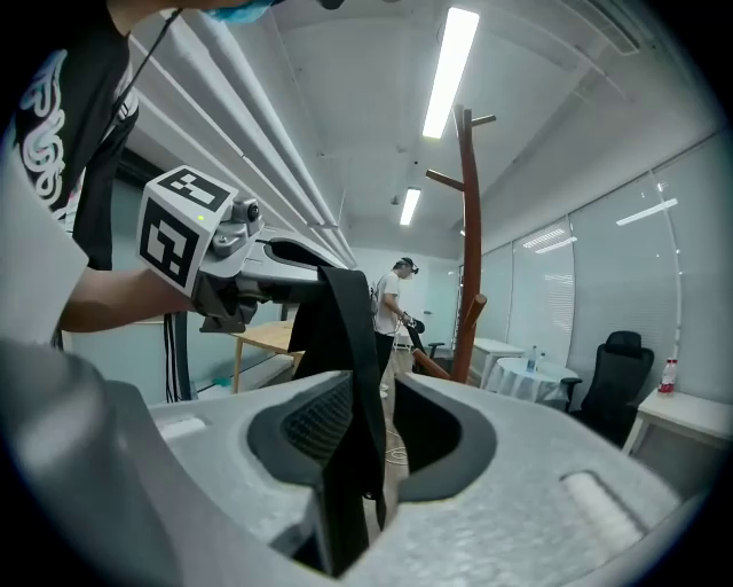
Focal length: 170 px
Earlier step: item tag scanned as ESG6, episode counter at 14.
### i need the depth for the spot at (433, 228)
14.1ft.

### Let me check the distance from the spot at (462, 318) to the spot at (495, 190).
12.0ft.

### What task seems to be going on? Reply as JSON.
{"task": "handling a black strap-like fabric item with grippers, possibly to hang it on the wooden rack"}

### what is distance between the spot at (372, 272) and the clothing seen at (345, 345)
14.0ft.

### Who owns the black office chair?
I can't tell who owns the chair from a photo.

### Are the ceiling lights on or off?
They are on.

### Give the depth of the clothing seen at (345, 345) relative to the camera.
0.4ft.

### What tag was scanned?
The scanned item tag was ESG6.

